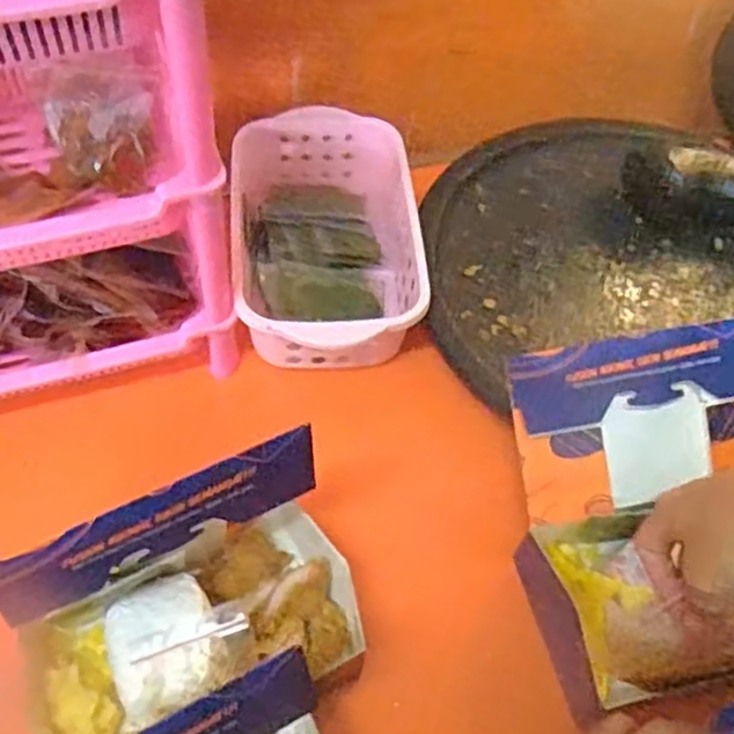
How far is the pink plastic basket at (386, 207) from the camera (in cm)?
64.2
